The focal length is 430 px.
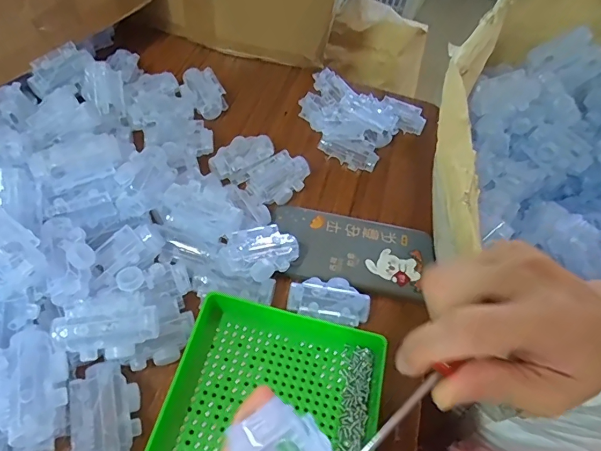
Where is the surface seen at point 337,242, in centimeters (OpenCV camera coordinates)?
(3.6, 1.7, 41.7)

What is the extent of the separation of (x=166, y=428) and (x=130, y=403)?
32 mm

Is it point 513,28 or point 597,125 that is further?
point 513,28

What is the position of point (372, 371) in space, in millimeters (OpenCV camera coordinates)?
(58, 117, 345)

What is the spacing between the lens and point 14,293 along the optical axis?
31.0 centimetres

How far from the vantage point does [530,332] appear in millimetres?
174

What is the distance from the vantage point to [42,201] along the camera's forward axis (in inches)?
13.80

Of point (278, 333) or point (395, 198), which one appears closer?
point (278, 333)

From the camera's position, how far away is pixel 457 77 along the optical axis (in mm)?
411

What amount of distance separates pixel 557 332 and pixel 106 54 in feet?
1.777

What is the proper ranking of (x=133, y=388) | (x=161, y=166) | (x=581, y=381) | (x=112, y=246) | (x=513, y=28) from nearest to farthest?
(x=581, y=381) < (x=133, y=388) < (x=112, y=246) < (x=161, y=166) < (x=513, y=28)

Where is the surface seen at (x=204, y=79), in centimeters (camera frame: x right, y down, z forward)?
(-11.4, -17.2, 50.4)

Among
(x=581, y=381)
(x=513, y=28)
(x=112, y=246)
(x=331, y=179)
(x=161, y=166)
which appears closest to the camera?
(x=581, y=381)

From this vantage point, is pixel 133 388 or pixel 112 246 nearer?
pixel 133 388

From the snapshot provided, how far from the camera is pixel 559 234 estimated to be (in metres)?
0.395

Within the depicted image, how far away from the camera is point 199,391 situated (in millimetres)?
328

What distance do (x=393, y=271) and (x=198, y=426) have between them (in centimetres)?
21.4

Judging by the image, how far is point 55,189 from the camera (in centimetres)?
35.4

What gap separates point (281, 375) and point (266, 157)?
22.4 cm

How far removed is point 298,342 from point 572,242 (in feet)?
0.849

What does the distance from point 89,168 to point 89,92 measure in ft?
0.519

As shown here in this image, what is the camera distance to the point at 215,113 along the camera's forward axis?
0.503 meters

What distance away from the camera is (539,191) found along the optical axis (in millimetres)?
500
